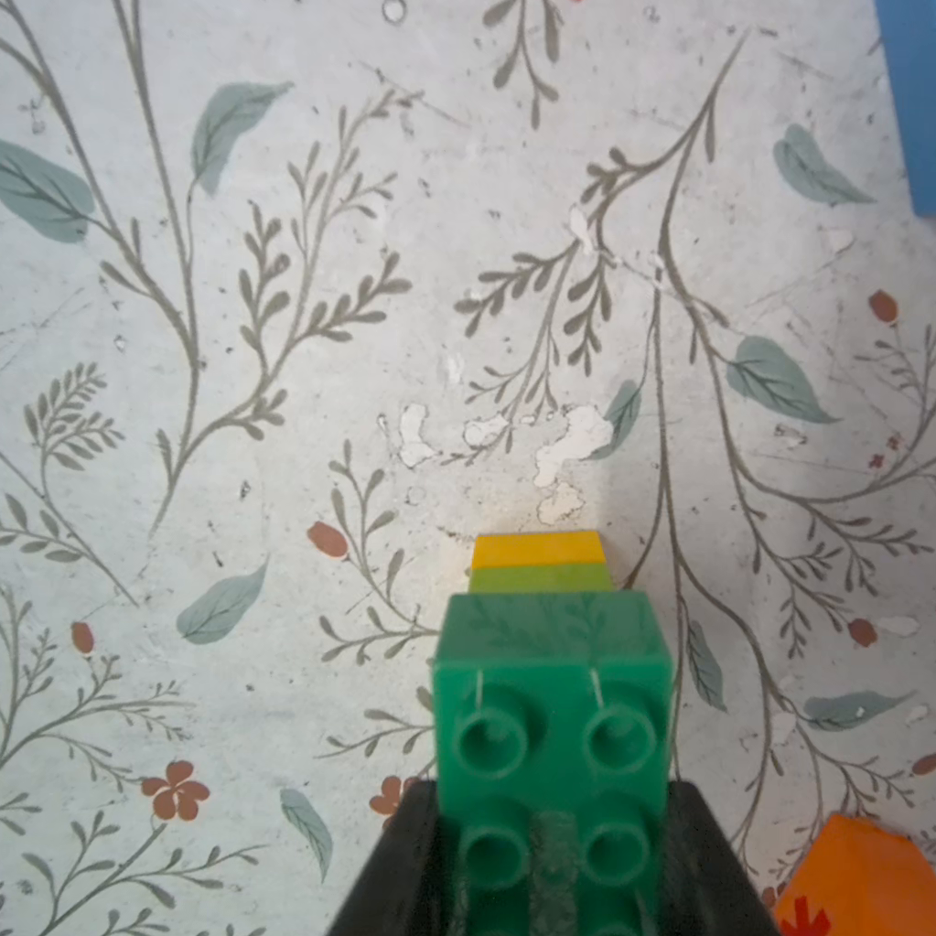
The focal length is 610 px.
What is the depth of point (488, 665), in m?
0.078
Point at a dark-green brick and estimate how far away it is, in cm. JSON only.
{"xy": [554, 740], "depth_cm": 8.0}
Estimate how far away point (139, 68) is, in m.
0.131
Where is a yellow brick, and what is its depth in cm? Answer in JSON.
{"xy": [539, 548], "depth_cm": 15.4}
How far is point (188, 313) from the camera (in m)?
0.143
